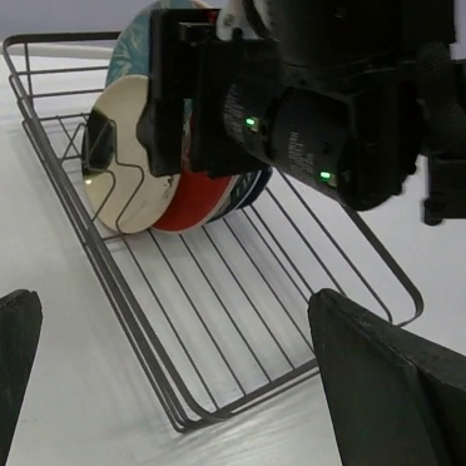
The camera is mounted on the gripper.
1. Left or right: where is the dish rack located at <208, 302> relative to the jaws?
Right.
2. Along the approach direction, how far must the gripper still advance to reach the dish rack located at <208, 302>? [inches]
7.2 in.
